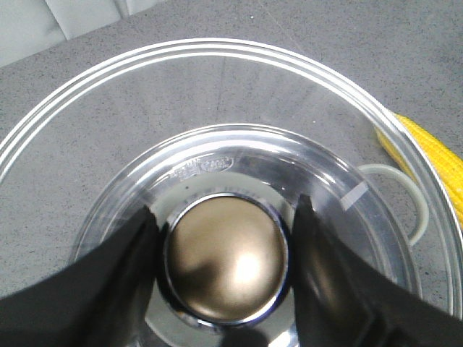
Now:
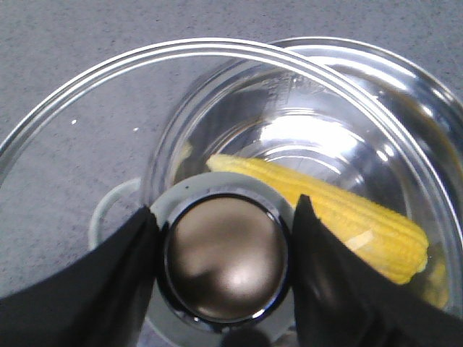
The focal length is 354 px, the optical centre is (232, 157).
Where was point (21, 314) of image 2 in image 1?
on the gripper
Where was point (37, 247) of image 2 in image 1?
out of view
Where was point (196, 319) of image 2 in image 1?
moved
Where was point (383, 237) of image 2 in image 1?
hidden
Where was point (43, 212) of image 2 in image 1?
out of view
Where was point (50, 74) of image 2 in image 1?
out of view
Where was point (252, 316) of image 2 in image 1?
moved
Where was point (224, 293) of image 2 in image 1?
moved
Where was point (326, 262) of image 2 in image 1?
on the gripper
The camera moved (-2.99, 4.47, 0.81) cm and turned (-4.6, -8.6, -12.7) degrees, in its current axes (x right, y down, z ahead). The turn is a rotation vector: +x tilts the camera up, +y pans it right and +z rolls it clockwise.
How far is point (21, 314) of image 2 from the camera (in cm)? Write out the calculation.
Same point in image 1: it moves with the camera, so can't triangulate
Estimated depth ≈ 6.2 cm
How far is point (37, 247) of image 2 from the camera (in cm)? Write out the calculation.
Same point in image 1: out of view, so can't triangulate
Estimated depth ≈ 36.3 cm
